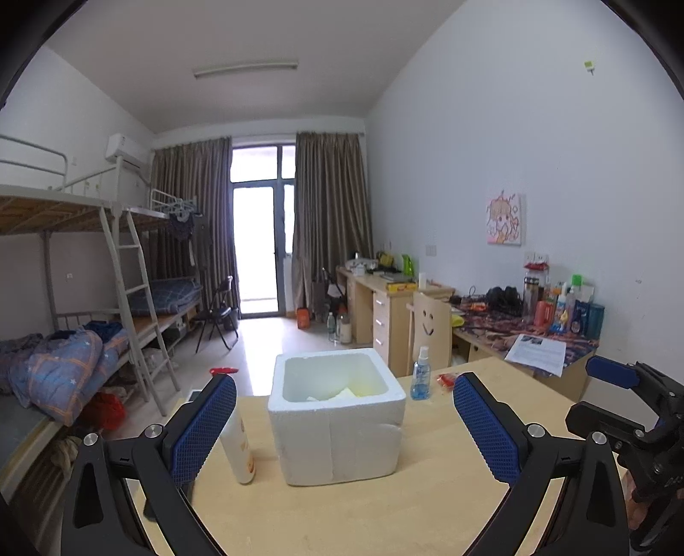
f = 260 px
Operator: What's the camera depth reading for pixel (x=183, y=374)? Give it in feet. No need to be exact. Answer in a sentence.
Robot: Along the camera's viewing axis, pixel (x=183, y=374) is 7 ft out.
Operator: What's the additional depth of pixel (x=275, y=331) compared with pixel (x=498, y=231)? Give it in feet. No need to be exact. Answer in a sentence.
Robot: From the camera, pixel (x=275, y=331) is more distant than pixel (x=498, y=231) by 6 ft.
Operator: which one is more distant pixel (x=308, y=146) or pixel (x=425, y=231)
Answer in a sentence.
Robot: Measured from the camera, the farther of pixel (x=308, y=146) and pixel (x=425, y=231) is pixel (x=308, y=146).
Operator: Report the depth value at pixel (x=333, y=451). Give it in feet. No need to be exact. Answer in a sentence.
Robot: Pixel (x=333, y=451) sits 1 ft from the camera.
